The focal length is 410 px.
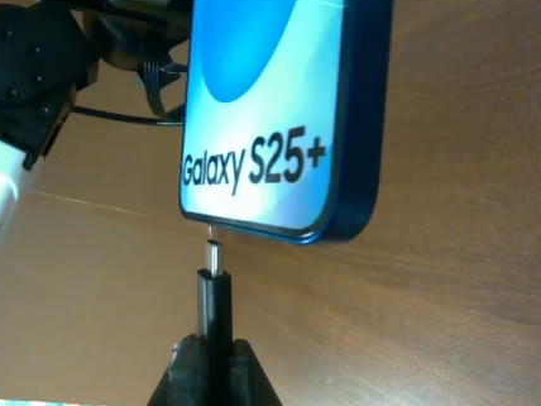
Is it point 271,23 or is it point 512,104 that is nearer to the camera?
point 271,23

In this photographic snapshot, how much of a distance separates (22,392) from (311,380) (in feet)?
2.02

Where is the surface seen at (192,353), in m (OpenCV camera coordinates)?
(-0.016, 0.030, 0.081)

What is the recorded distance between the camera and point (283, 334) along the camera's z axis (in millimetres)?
569

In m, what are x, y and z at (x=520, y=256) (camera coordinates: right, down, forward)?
(0.178, 0.038, 0.314)

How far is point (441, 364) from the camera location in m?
0.35

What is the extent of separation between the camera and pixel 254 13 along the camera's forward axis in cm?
8.2

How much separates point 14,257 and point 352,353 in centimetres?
65.1

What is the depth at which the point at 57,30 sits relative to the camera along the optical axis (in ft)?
0.63

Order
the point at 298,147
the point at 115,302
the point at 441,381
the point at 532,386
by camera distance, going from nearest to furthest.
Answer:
the point at 298,147 → the point at 532,386 → the point at 441,381 → the point at 115,302

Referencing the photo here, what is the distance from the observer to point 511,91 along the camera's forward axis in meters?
0.35

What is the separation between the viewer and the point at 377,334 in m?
0.42

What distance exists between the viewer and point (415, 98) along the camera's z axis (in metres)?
0.45

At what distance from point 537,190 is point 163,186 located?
68.1 centimetres

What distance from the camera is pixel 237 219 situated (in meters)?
0.08

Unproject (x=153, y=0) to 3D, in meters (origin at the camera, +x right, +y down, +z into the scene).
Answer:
(-0.043, -0.074, 0.147)

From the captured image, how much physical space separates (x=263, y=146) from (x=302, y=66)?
1.5 cm

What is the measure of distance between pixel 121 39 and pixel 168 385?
18.5cm

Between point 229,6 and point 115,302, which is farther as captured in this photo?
point 115,302

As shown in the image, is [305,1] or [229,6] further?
[229,6]

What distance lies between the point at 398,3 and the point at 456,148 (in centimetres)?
22.3

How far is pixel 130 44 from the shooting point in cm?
20.6

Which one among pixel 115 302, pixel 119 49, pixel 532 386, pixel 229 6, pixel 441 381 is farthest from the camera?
pixel 115 302
